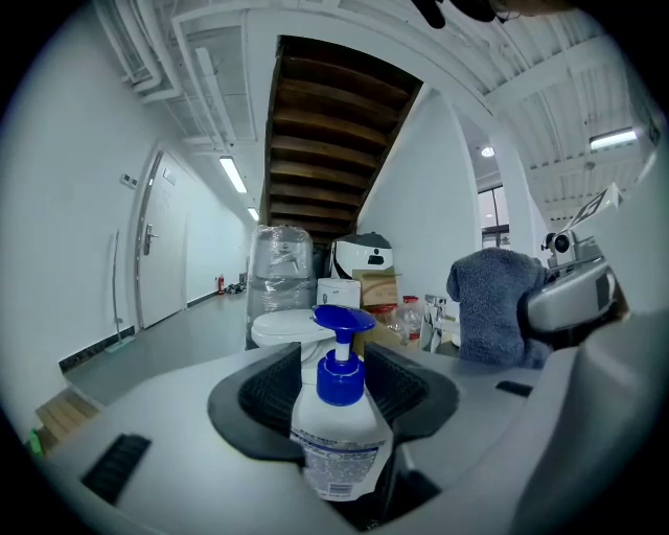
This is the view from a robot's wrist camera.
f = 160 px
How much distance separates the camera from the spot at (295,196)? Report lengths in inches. Around 71.8in.
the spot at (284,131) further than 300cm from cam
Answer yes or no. No
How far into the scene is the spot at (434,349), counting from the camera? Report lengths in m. Looks like 0.334m.
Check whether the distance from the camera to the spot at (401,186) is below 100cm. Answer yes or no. No
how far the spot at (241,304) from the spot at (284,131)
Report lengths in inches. Best guess: 115.3in.
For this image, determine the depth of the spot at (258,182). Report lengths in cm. Approximately 299.0cm.
